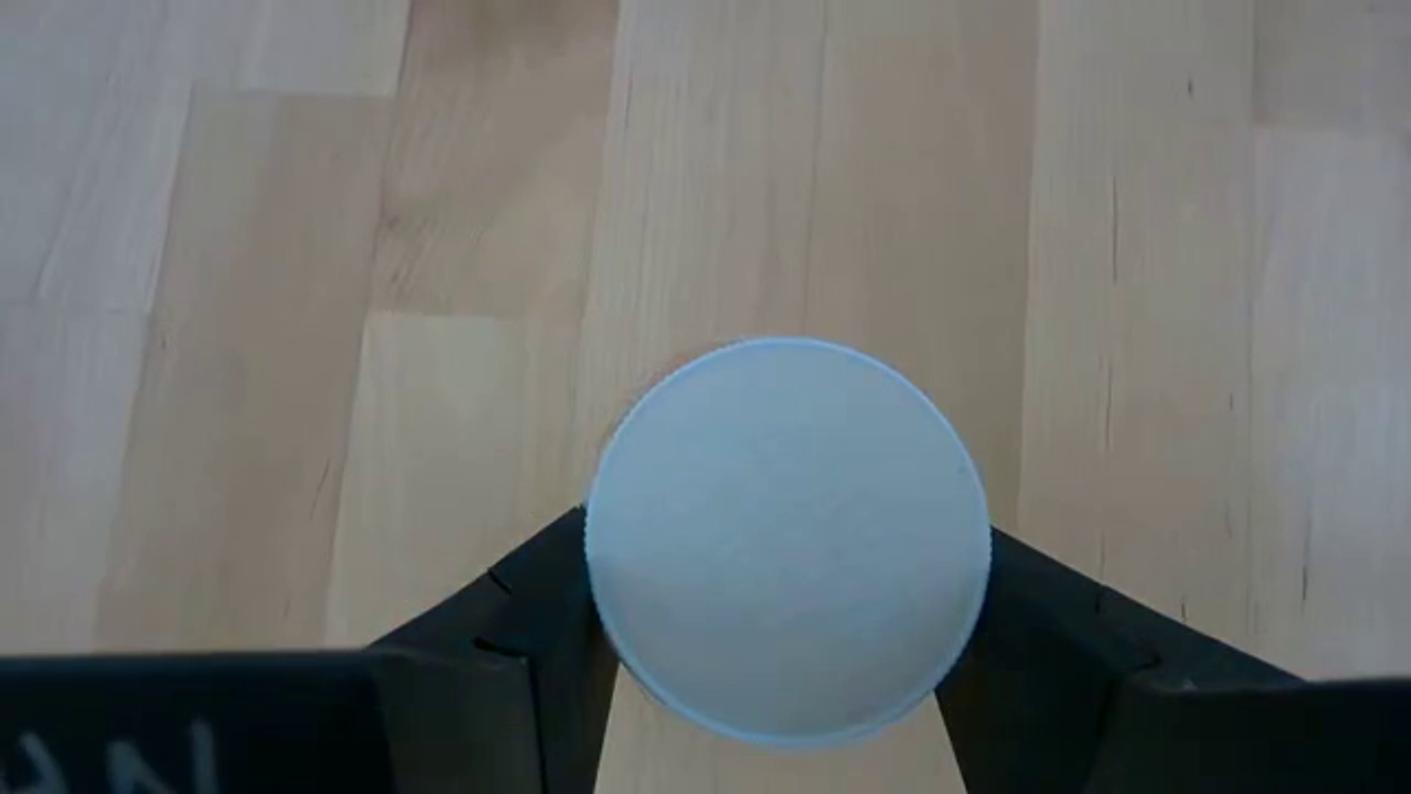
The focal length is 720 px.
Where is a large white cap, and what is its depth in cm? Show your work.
Location: (790, 521)
Endpoints: (788, 338), (788, 746)
Span in pixels = 746 - 338 = 408 px
Actual span ≈ 4.5 cm
Depth = focal length × actual span / span in pixels = 720 × 4.5 / 408 = 7.9 cm
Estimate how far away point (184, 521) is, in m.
0.149
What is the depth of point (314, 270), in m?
0.154
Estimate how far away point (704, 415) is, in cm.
8.2
